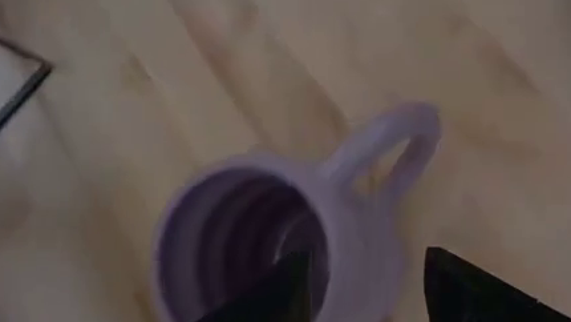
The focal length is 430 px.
Question: What's the extra depth of pixel column 218, row 143 beyond pixel column 468, row 292? I need it in m.
Answer: 0.224 metres

Question: Give me the range from the camera to pixel column 252, row 308. I need it in m.
Answer: 0.072 metres

Question: Could you work out the distance between pixel column 210, row 72 and pixel column 468, row 292? I need it in m.
Answer: 0.267 metres

Question: What's the depth of pixel column 470, row 128 in this frame? I need it in m.
Answer: 0.233 metres

Question: Guess how far pixel column 210, row 72 is from the lens. I need it in m.
Answer: 0.314 metres

Question: Tell me how far into the scene pixel column 75, row 169 sits, measured from the camera. I need it in m.
Answer: 0.347 metres

Question: Pixel column 259, row 41 is how far from the camera? I need it in m.
Answer: 0.302 metres

